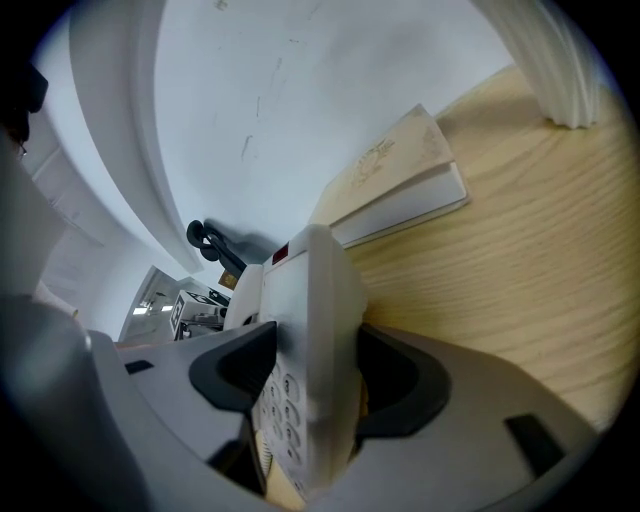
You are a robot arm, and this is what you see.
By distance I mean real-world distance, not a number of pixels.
The estimated distance from the point at (x=252, y=271) to the point at (x=197, y=210) is 0.729 m.
From the lens, the point at (x=322, y=163) is about 0.291 m away.
Of the point at (x=425, y=145) and the point at (x=275, y=242), the lower depth value goes to the point at (x=425, y=145).
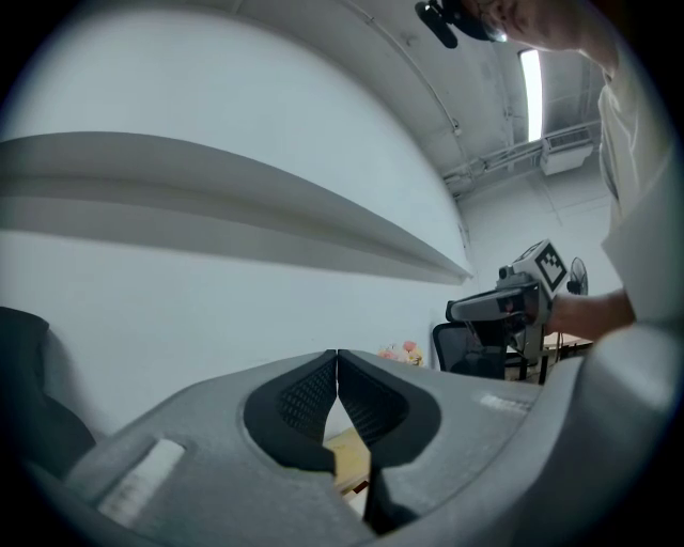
The estimated distance from the point at (x=468, y=207) to the point at (x=214, y=271) is 3.934 m.
From the lens, the point at (x=440, y=276) is about 1.393 m away.
Of the point at (x=468, y=207) and the point at (x=214, y=271), the lower depth value goes to the point at (x=214, y=271).
